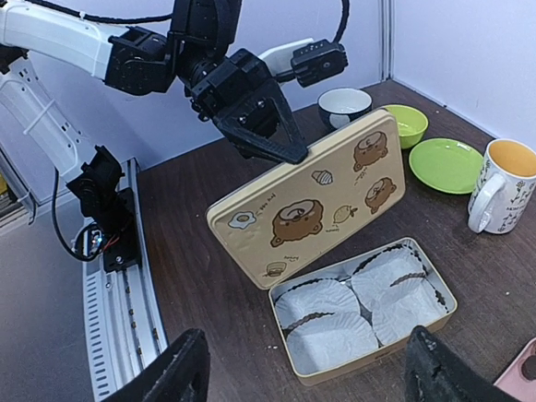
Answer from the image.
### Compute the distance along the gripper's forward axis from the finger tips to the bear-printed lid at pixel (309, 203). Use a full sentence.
In the gripper's forward direction, the gap from the tips to the bear-printed lid at pixel (309, 203) measures 17.9 cm.

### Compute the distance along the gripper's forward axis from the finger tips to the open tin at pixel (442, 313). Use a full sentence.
In the gripper's forward direction, the gap from the tips to the open tin at pixel (442, 313) measures 16.9 cm.

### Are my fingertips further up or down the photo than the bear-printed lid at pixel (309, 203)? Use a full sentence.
In the photo, the fingertips appear further down.

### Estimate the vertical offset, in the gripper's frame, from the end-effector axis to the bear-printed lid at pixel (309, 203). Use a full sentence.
The up/down offset of the bear-printed lid at pixel (309, 203) from the tool axis, in the gripper's frame, is 4.2 cm down.

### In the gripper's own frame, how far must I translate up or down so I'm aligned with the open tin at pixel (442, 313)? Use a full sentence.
For the arm to point straight at the open tin at pixel (442, 313), its up/down shift in the gripper's frame is 19.1 cm down.

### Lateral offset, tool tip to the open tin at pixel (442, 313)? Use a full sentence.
In the left-right direction, the open tin at pixel (442, 313) is displaced from the claw by 16.8 cm to the right.

